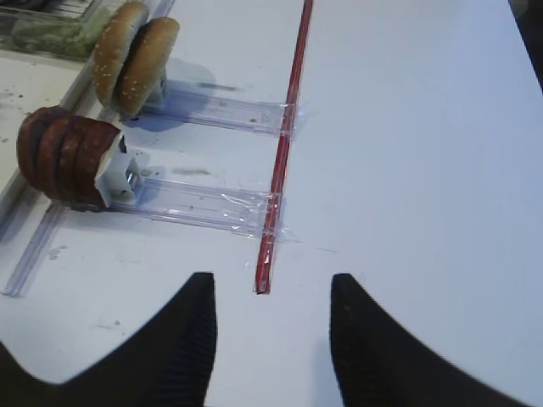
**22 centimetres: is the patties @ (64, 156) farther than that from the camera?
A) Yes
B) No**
A

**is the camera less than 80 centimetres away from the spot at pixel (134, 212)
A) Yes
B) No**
A

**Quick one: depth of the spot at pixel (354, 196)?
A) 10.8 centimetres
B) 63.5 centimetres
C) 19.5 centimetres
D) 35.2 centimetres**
D

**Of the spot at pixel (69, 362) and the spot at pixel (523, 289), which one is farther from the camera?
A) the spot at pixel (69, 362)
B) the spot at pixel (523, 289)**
B

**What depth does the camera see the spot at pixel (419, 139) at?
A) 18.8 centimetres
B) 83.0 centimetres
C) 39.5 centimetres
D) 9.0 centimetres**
C

